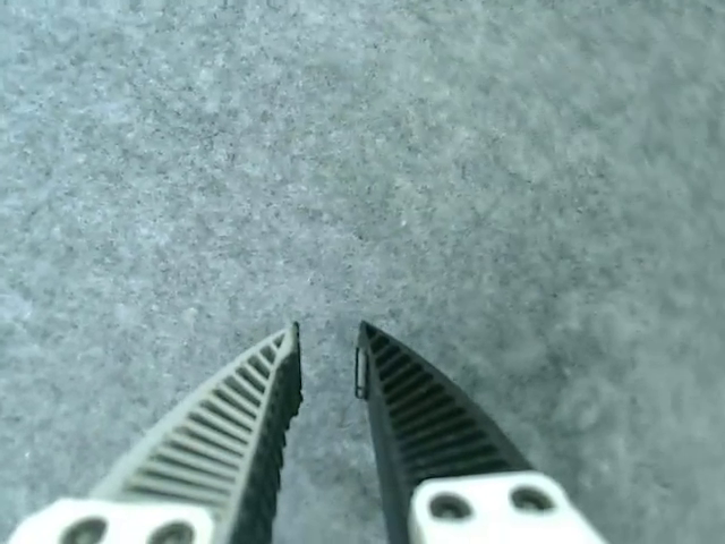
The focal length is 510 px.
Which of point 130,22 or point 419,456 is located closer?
point 419,456

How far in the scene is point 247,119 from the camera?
172 millimetres

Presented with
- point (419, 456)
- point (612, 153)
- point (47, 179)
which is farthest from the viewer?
point (612, 153)

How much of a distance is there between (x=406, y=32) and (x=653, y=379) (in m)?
0.147

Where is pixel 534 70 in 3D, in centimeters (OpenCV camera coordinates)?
(6.3, -7.4, 18.8)

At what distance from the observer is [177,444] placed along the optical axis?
0.087m

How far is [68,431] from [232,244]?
0.072 m

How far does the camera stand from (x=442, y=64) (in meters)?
0.184

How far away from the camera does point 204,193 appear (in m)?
0.165

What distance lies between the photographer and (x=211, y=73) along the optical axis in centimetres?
17.3

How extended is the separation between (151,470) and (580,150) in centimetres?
17.0

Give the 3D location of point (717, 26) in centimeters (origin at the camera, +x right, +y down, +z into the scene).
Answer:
(14.2, -9.9, 20.3)

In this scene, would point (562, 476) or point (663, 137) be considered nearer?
point (562, 476)

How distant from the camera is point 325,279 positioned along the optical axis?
165mm

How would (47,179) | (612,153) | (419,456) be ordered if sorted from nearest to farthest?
(419,456) → (47,179) → (612,153)

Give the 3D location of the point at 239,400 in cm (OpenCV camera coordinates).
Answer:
(-2.4, 2.4, 9.9)

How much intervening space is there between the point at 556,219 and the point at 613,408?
65 millimetres

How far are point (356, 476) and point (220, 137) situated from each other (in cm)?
11.6

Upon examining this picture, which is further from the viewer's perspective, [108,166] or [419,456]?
[108,166]

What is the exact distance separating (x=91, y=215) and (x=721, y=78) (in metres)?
0.234

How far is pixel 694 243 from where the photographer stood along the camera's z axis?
0.182m

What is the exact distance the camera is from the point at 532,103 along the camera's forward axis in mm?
186

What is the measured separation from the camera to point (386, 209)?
0.172 meters
